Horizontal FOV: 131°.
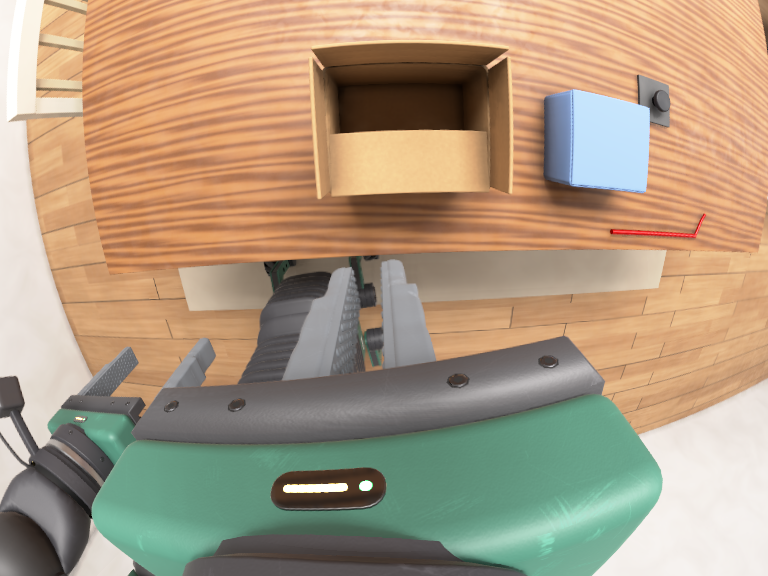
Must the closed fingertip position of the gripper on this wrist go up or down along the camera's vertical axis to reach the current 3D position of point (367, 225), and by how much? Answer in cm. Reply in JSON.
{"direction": "up", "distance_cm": 10.9}

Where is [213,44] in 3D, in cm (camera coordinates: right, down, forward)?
(-31.1, -44.4, 44.4)

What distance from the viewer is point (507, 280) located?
1.48 metres

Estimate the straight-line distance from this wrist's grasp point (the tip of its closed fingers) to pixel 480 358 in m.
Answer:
0.12

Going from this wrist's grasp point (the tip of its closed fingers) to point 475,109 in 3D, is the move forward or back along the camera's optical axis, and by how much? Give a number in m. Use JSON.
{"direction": "forward", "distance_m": 0.253}

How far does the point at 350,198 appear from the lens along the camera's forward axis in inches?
22.51

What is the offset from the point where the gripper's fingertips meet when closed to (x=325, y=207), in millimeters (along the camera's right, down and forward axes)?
(-96, -140, 392)

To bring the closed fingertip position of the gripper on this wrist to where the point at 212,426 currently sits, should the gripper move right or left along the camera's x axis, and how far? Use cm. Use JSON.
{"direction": "left", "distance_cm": 3.0}

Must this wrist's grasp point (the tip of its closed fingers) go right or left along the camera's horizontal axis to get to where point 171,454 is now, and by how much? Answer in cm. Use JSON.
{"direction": "left", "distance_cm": 3.7}

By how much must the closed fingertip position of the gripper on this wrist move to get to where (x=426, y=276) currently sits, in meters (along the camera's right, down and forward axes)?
(0.194, -0.048, 1.279)

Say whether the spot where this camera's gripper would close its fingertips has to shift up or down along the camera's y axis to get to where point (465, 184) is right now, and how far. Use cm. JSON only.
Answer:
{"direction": "up", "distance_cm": 13.7}

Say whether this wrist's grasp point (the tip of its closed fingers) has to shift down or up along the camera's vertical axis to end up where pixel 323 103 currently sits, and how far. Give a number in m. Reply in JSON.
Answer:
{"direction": "up", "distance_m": 0.229}

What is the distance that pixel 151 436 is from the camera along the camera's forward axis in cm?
6.2

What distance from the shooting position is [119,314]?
1536 millimetres

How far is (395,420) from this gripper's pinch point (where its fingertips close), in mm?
129

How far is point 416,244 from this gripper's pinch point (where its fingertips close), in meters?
0.43

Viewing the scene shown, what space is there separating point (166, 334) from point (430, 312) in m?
1.43

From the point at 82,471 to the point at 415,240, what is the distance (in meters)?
0.58

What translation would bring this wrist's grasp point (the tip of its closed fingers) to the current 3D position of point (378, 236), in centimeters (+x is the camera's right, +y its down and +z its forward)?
(-0.2, -9.1, 41.4)

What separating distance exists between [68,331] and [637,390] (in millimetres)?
3963
